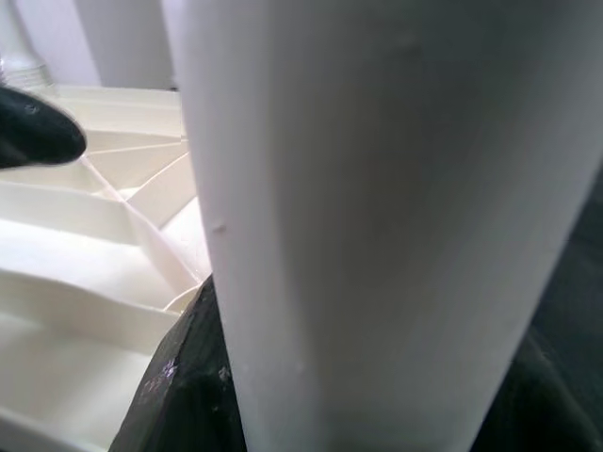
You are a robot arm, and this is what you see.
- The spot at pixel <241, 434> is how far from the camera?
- 6.3 cm.
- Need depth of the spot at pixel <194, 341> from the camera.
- 6.1 cm.
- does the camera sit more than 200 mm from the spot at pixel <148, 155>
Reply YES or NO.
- YES.
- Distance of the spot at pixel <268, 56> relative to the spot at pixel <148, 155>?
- 29.7 cm.
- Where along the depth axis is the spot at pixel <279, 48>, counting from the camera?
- 3.8 cm.
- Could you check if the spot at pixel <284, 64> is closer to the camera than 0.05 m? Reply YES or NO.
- YES.
